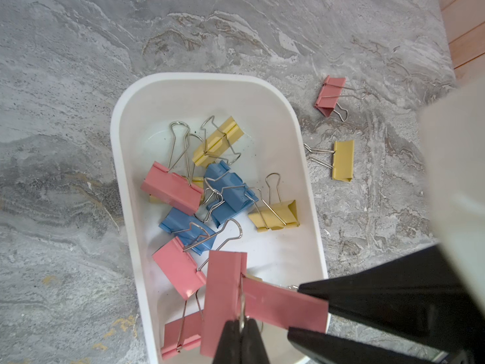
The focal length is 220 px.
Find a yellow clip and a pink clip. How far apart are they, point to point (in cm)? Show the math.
Yellow clip: pixel (229, 132), depth ~ 19.8 cm
Pink clip: pixel (165, 185), depth ~ 19.2 cm
Gap in the image plane ~ 7.1 cm
Depth gap = 19.8 - 19.2 = 0.6 cm
Straight-line distance = sqrt(gap in the image plane**2 + depth gap**2) = sqrt(7.1**2 + 0.6**2) = 7.1 cm
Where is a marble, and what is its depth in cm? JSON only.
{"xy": [34, 66], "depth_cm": 19.1}
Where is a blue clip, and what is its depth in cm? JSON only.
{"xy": [178, 221], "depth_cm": 20.3}
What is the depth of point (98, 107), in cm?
20.7
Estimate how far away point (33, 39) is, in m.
0.192
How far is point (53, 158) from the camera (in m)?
0.191
